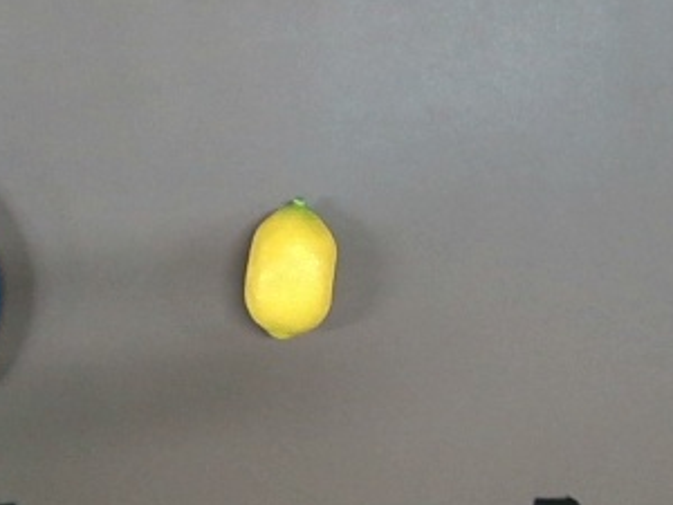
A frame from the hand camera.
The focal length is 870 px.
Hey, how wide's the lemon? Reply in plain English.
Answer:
Looks like 2.2 inches.
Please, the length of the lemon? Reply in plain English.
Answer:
Around 3.7 inches long.
